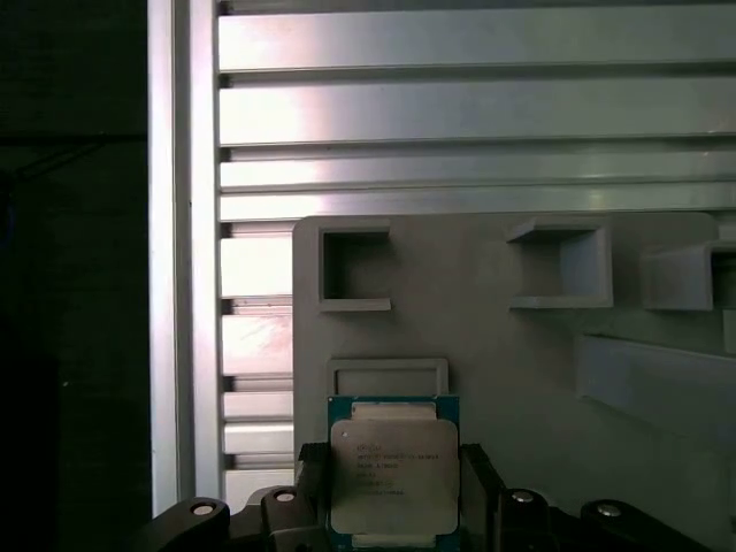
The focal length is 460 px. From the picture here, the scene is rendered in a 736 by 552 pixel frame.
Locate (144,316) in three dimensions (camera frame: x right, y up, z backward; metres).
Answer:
(-0.516, -0.084, -1.058)

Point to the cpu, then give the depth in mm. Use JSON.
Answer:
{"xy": [395, 472], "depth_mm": 150}

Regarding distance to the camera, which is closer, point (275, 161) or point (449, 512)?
point (449, 512)

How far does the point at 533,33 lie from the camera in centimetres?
24.1

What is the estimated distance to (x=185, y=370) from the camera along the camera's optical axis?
0.237 metres

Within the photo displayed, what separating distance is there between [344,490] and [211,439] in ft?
0.368

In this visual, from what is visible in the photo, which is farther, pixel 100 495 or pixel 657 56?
pixel 100 495

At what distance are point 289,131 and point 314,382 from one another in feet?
0.428

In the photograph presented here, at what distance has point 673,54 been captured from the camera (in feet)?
0.788

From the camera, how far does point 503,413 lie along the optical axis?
22.7 cm

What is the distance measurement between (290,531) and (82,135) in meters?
1.266

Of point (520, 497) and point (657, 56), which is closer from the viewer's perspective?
point (520, 497)

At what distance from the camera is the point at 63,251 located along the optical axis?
1.070 metres

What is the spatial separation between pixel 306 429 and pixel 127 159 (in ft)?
3.509

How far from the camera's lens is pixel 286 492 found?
116 millimetres

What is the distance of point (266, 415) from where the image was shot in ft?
0.771

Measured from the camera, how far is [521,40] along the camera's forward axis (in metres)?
0.241

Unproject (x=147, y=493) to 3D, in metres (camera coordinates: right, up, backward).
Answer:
(-0.506, -0.495, -1.049)
